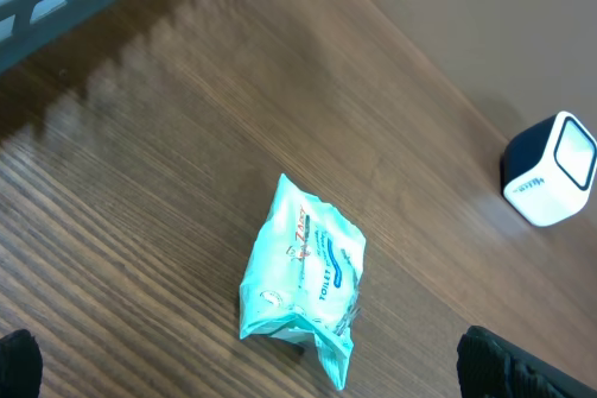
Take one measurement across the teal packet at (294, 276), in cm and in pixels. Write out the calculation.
True span ≈ 6.5 cm
Edge pixels: (249, 261), (356, 297)
Span in the image = √((356 − 249)² + (297 − 261)²) = 113 px
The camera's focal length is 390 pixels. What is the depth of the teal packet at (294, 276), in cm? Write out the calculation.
Distance from the camera = focal length × true span ÷ span in the image = 390 × 6.5 ÷ 113 = 22.4 cm
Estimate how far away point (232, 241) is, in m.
0.241
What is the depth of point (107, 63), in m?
0.246
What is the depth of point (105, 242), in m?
0.198
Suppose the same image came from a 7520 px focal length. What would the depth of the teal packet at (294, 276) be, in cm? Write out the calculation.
Distance from the camera = focal length × true span ÷ span in the image = 7520 × 6.5 ÷ 113 = 432.6 cm
